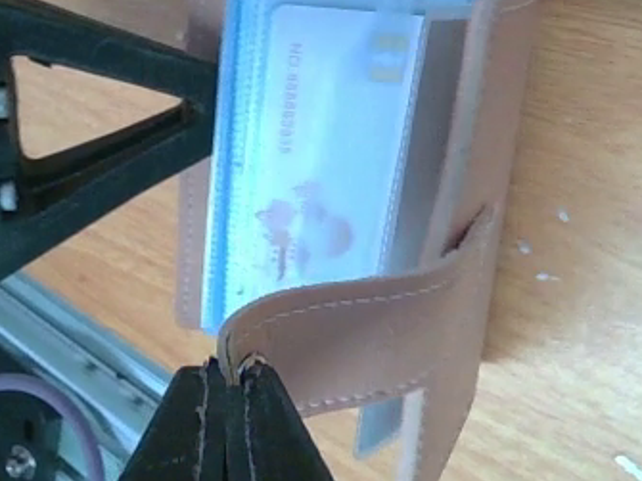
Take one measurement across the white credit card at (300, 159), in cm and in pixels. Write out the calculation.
Actual size ≈ 4.4 cm
Edges: (215, 153), (401, 168)
Size in pixels = √((401 − 215)² + (168 − 153)²) = 187 px
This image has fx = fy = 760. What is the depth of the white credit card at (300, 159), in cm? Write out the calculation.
Depth = focal length × actual size ÷ size in pixels = 760 × 4.4 ÷ 187 = 17.9 cm
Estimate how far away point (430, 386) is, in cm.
15.0
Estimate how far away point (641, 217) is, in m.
0.17
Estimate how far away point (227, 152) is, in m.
0.18
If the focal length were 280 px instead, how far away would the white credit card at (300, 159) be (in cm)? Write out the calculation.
Depth = focal length × actual size ÷ size in pixels = 280 × 4.4 ÷ 187 = 6.6 cm
